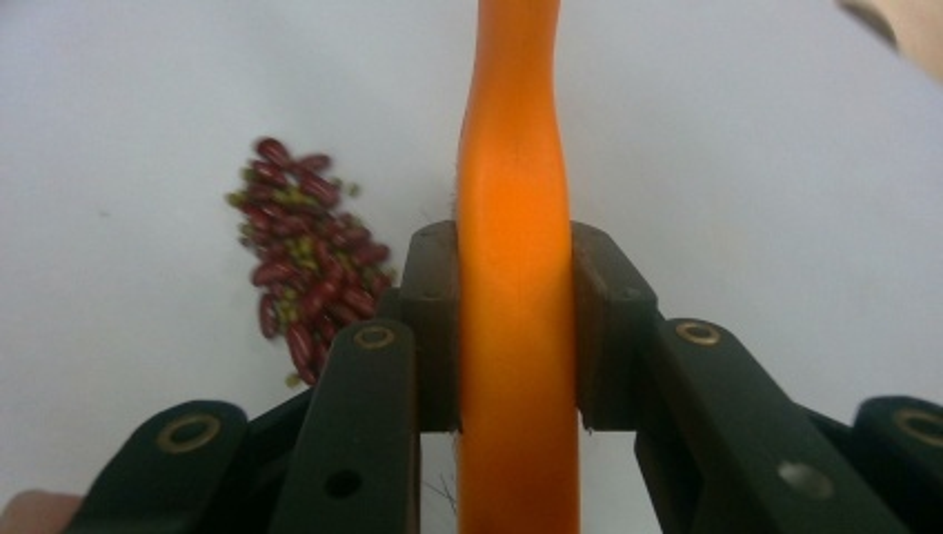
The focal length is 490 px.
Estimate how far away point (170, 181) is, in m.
0.18
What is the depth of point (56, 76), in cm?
18.2
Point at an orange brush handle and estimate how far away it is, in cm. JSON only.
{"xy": [519, 470], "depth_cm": 7.9}
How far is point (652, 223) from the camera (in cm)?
19.8
